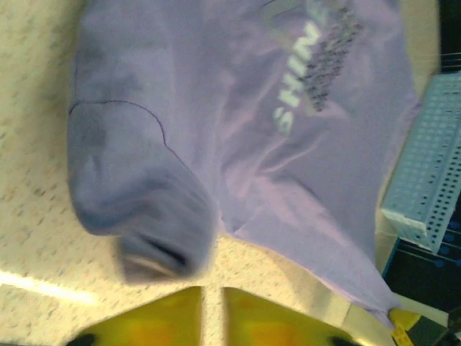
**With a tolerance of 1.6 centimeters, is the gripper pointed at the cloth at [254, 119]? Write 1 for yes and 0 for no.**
0

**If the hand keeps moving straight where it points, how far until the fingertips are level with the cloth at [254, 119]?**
21.9 centimeters

